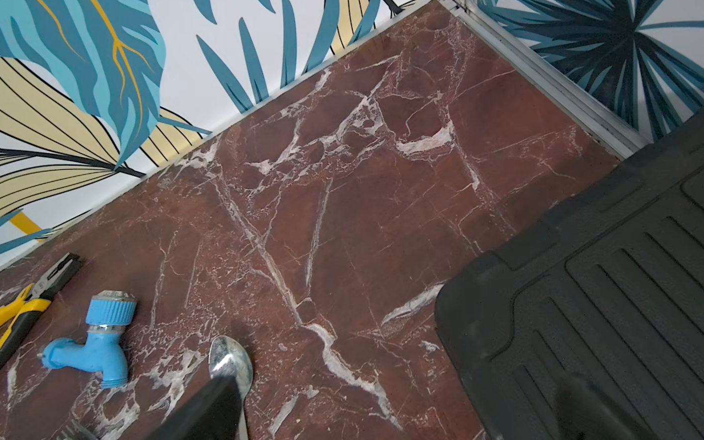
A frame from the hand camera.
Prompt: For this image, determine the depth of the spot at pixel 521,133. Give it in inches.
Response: 12.4 inches.

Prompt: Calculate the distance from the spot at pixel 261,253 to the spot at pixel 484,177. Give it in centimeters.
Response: 24.2 centimeters.

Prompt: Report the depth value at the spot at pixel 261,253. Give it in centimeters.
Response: 37.4 centimeters.

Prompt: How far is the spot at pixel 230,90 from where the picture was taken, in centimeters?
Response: 48.0 centimeters.

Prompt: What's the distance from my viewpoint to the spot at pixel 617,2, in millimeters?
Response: 264 millimeters.

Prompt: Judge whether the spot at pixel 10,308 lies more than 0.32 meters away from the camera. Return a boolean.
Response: True

